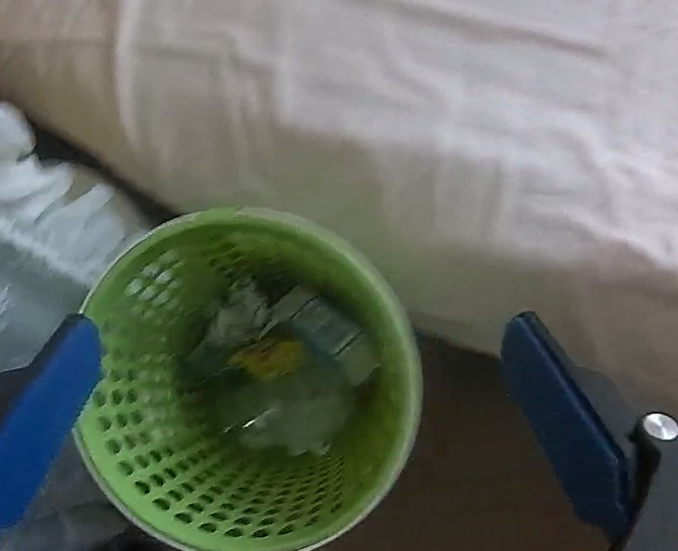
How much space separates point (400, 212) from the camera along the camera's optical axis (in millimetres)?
401

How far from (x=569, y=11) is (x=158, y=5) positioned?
417 millimetres

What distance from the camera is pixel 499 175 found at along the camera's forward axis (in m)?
0.39

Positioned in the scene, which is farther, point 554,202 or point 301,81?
point 301,81

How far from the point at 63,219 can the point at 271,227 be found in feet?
0.54

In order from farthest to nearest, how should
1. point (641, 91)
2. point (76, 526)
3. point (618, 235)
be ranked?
point (76, 526)
point (641, 91)
point (618, 235)

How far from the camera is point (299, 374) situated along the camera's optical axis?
22.26 inches

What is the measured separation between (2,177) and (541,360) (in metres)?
0.33

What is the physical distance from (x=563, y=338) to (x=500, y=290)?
0.08 m

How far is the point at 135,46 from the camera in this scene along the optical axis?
1.457 feet

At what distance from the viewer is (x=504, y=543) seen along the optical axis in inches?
32.13

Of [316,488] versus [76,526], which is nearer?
[316,488]

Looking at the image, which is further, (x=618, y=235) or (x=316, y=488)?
(x=316, y=488)

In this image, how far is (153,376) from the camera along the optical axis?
48.9 cm

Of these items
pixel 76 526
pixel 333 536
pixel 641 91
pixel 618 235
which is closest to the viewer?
pixel 333 536

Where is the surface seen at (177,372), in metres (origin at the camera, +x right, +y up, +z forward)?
(-0.173, -0.110, 0.540)

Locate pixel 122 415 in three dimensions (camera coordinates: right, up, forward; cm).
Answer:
(-18.8, -13.2, 42.1)

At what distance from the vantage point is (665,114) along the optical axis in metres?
0.39

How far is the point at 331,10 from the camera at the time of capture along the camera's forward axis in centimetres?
43.2

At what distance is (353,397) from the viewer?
1.854ft

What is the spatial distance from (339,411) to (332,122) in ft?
1.05

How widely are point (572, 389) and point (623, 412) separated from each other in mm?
12

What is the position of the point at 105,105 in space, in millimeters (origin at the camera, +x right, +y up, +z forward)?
(-231, 162, 452)
